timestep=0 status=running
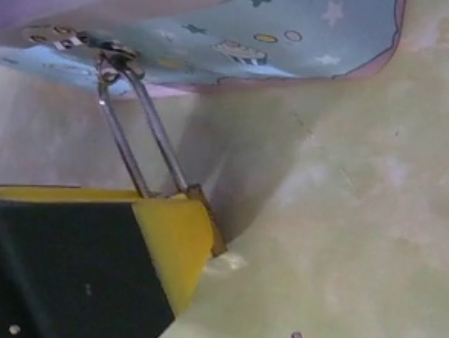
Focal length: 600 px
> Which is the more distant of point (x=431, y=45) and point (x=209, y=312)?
point (x=209, y=312)
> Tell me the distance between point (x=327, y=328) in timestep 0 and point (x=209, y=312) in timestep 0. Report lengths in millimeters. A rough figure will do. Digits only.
54
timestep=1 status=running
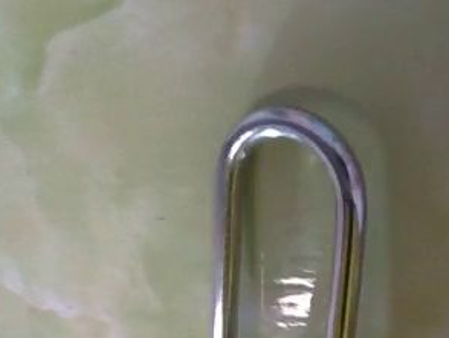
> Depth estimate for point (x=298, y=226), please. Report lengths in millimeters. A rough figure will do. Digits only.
87
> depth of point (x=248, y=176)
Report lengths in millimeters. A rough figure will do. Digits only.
90
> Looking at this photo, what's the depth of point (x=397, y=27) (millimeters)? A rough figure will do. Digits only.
70
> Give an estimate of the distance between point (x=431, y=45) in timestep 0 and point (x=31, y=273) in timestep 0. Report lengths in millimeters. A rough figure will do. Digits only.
122
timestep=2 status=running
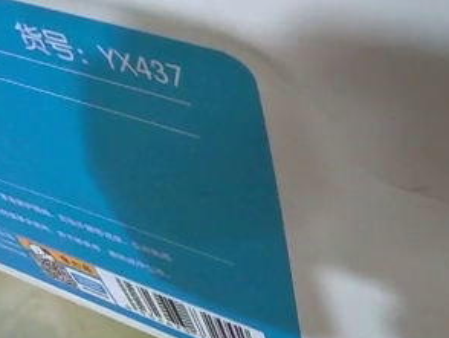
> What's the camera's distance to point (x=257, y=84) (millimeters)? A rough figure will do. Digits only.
74
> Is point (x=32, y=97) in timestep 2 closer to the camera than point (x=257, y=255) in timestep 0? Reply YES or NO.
YES
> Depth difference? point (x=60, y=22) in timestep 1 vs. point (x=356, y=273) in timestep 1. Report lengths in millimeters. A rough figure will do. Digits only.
21
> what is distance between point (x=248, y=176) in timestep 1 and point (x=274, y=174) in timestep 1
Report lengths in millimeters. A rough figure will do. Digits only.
5
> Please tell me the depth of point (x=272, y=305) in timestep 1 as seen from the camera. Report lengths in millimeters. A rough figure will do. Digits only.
94
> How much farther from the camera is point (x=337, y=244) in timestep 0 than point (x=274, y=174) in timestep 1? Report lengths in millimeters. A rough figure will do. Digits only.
89
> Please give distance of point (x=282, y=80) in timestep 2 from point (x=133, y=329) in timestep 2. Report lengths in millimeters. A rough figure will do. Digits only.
137
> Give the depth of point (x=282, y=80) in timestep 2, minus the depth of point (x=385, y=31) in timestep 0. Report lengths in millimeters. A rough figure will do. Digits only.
-99
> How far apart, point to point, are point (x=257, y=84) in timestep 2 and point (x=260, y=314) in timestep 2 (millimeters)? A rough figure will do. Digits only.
65
